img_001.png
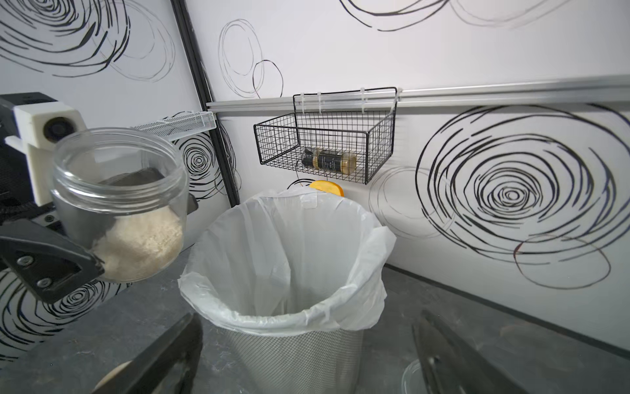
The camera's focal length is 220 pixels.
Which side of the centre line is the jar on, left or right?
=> left
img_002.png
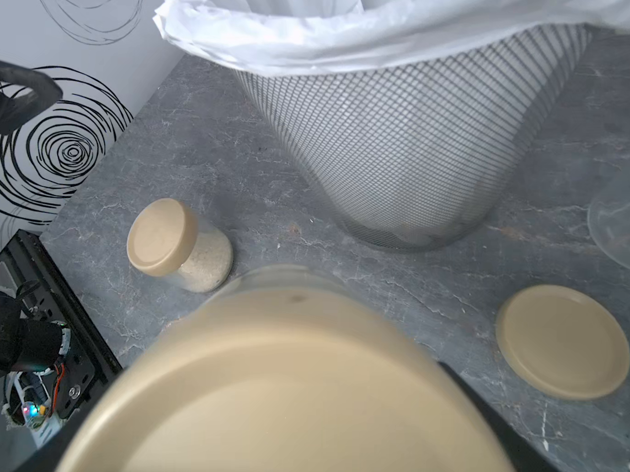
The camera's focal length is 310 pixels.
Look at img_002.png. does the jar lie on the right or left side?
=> left
